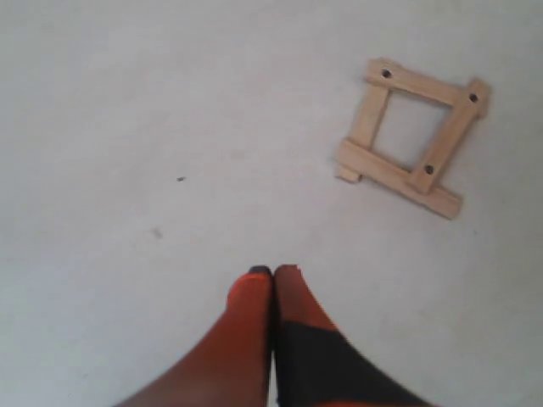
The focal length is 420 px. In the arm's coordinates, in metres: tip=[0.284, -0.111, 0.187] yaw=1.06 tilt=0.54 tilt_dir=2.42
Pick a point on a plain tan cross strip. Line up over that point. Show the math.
Plain tan cross strip: at (387, 76)
Going straight down, the gripper lands at: (239, 270)
Gap right in the image ≈ 0.121 m
Gap up in the image ≈ 0.158 m
Image right, in the arm's axes = (cos(yaw), sin(yaw)) = (cos(1.06), sin(1.06)) = (0.489, 0.872)
Image up, in the arm's axes = (-sin(yaw), cos(yaw)) = (-0.872, 0.489)
Move = gap right · image right + gap up · image up = 0.121 · (0.489, 0.872) + 0.158 · (-0.872, 0.489) = (-0.079, 0.183) m
Target = tip + move = (0.284, -0.111) + (-0.079, 0.183) = (0.205, 0.072) m
Distance to move = √((-0.079)² + 0.183²) = 0.199 m
Lined up already (within 0.02 m)? 0.199 ≥ 0.02, so no
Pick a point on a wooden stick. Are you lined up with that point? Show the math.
Wooden stick: at (427, 173)
Going straight down, the gripper lands at: (239, 270)
Gap right in the image ≈ 0.145 m
Gap up in the image ≈ 0.074 m
Image right, in the arm's axes = (cos(yaw), sin(yaw)) = (cos(1.06), sin(1.06)) = (0.489, 0.872)
Image up, in the arm's axes = (-sin(yaw), cos(yaw)) = (-0.872, 0.489)
Move = gap right · image right + gap up · image up = 0.145 · (0.489, 0.872) + 0.074 · (-0.872, 0.489) = (0.006, 0.163) m
Target = tip + move = (0.284, -0.111) + (0.006, 0.163) = (0.290, 0.052) m
Distance to move = √(0.006² + 0.163²) = 0.163 m
Lined up (within 0.02 m)? 0.163 ≥ 0.02, so no
